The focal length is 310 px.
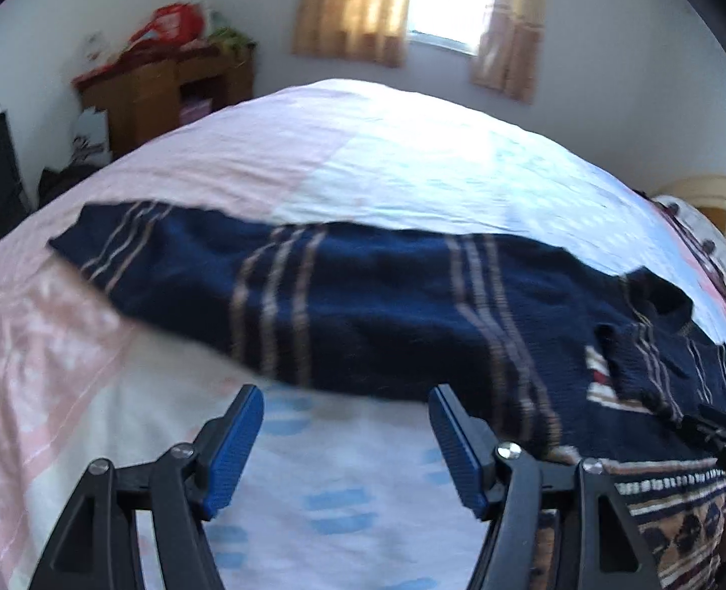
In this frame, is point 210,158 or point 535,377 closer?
point 535,377

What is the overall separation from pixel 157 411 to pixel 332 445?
0.284 ft

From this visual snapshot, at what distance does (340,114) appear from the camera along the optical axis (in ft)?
1.737

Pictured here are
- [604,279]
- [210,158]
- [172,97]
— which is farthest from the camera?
[172,97]

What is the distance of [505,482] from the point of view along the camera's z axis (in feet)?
0.210

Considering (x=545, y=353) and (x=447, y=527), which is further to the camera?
(x=545, y=353)

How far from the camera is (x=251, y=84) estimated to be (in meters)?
1.717

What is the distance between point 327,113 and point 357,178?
306 millimetres

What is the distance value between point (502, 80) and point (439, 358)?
79.02 inches

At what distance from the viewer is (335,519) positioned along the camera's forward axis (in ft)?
0.336

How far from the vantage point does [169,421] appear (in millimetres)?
114

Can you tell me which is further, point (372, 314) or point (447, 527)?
point (372, 314)

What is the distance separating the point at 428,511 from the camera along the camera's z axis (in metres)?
0.110

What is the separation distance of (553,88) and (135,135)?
7.863 ft

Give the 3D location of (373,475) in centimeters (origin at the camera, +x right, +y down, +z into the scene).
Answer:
(0.6, 8.0, 12.0)

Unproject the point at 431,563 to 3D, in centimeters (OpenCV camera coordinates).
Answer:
(3.2, 11.4, 9.2)

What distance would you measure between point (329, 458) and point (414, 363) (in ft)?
0.207

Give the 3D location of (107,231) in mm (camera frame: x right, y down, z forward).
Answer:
(-205, -55, 182)

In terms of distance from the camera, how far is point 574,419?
0.134 meters

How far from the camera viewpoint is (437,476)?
124 millimetres

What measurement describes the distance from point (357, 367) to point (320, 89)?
89.1 cm

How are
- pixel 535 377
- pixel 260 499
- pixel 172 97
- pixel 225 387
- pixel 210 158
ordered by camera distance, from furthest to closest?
pixel 172 97 > pixel 210 158 > pixel 535 377 > pixel 225 387 > pixel 260 499

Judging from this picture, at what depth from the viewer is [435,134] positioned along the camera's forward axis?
1.740ft
